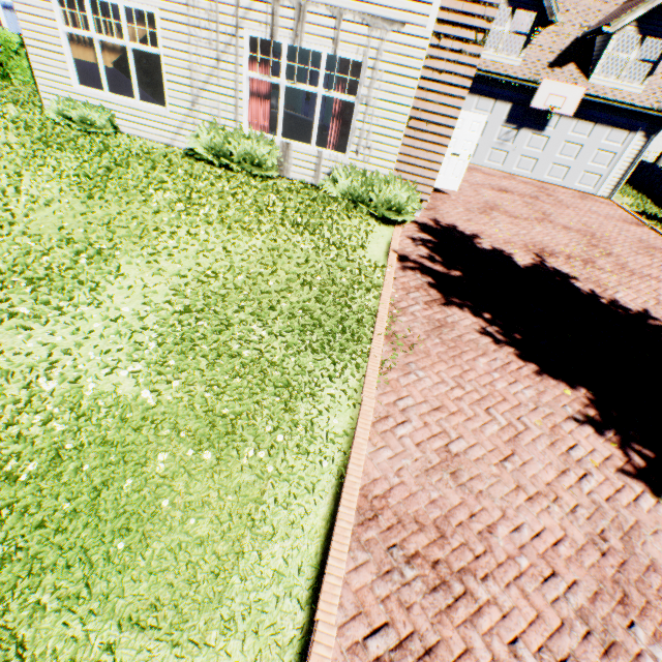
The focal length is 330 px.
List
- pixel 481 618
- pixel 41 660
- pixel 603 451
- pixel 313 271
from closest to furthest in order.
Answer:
pixel 41 660
pixel 481 618
pixel 603 451
pixel 313 271

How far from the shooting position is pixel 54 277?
535 cm

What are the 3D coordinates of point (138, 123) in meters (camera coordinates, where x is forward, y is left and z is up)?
(9.24, 5.39, 5.79)

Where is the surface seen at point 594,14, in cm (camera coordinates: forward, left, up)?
(1462, -1163, 1396)

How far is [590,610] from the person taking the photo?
11.2 feet

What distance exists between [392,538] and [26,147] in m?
11.1

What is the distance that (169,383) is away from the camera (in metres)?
4.41

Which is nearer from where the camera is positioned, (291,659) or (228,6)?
(291,659)

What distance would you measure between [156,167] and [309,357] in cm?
622

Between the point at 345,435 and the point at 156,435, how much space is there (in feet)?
7.58

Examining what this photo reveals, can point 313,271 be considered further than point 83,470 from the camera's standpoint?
Yes

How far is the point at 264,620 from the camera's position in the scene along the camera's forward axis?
3.06 metres

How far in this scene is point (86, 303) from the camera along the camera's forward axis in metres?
5.14

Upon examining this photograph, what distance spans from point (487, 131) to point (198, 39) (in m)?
13.3

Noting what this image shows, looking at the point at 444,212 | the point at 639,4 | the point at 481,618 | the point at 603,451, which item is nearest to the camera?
the point at 481,618

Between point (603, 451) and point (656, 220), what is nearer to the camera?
point (603, 451)

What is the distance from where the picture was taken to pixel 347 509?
3686 millimetres

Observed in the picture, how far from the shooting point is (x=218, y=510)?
3.56 metres

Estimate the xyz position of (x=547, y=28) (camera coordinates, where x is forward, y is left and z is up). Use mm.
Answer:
(14508, -9498, 13261)

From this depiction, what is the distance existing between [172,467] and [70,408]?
147cm

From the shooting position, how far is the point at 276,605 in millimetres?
3105

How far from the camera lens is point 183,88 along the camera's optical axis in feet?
27.7

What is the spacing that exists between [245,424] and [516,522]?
345 cm
